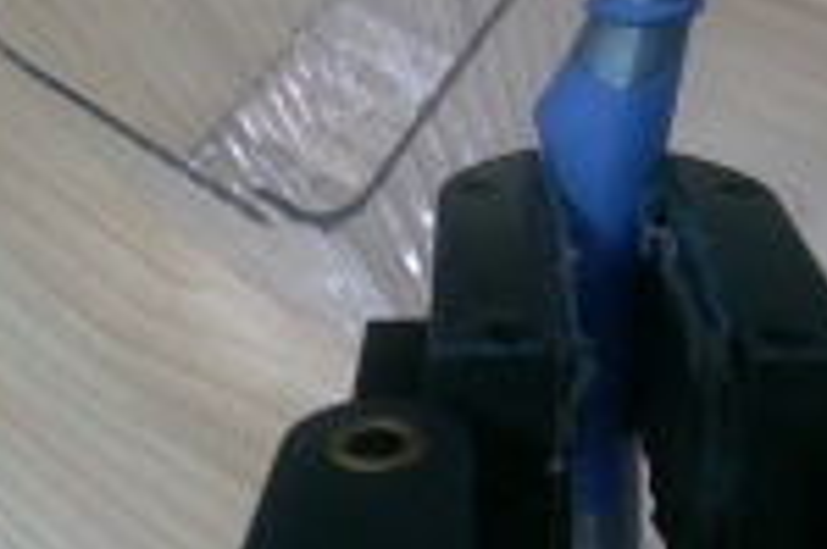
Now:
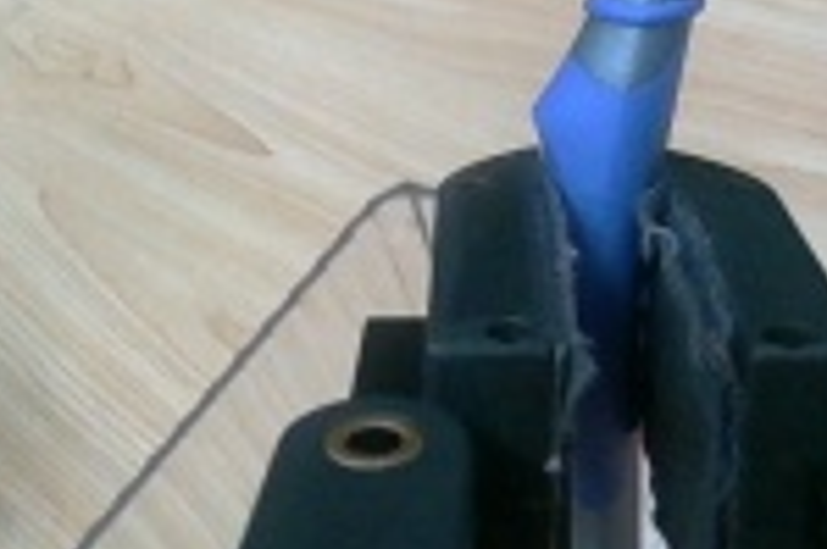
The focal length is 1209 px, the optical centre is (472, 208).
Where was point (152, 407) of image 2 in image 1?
out of view
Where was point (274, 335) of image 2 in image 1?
out of view
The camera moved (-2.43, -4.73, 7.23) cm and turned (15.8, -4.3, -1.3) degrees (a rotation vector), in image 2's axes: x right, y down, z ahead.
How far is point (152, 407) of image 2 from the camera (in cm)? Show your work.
Match in image 1: out of view, so can't triangulate
Estimated depth ≈ 31.4 cm
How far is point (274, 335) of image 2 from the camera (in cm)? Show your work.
Match in image 1: out of view, so can't triangulate
Estimated depth ≈ 17.0 cm
